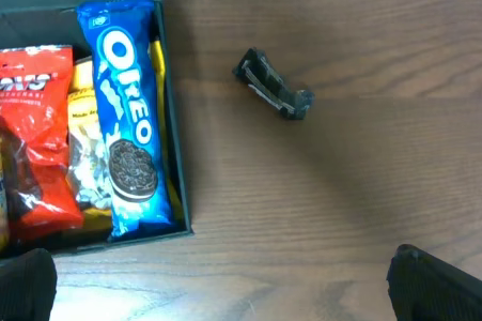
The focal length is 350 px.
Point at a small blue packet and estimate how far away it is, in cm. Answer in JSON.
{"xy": [113, 20], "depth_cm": 25.2}
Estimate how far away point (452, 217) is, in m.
0.351
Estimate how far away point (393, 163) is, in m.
0.355
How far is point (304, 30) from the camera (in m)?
0.370
